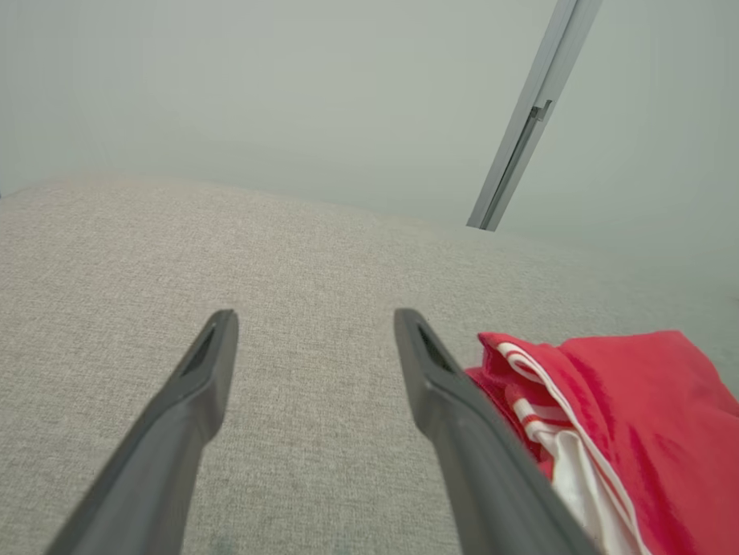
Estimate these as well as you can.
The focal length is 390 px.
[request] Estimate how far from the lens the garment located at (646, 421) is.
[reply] Approximately 0.207 meters
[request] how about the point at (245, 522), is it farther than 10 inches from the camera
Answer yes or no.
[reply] No
